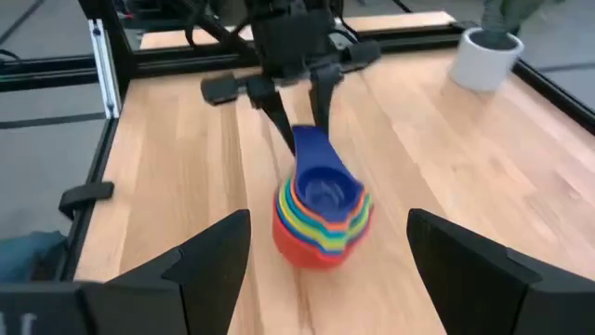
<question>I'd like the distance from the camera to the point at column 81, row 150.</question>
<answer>Approximately 1.498 meters.</answer>
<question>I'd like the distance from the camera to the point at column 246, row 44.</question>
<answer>Approximately 0.554 meters.</answer>
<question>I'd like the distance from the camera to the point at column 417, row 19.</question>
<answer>Approximately 0.718 meters.</answer>
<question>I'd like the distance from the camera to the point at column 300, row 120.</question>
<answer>Approximately 0.476 meters.</answer>
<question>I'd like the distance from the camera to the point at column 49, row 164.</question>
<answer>Approximately 1.434 meters.</answer>
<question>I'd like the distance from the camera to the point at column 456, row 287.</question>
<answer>Approximately 0.078 meters.</answer>
